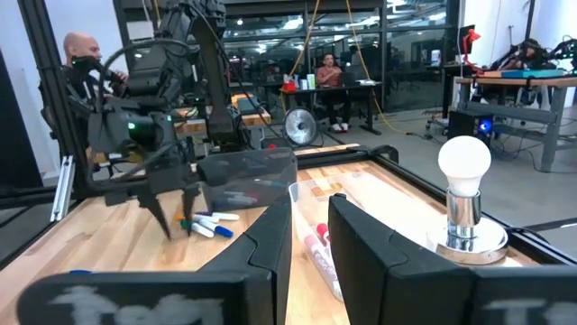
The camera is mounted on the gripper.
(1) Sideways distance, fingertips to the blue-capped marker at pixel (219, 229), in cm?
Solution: 12 centimetres left
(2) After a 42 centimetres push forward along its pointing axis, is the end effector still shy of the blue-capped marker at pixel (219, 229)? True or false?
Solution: False
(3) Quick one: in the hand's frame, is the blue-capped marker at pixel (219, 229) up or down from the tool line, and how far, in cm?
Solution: 23 centimetres down
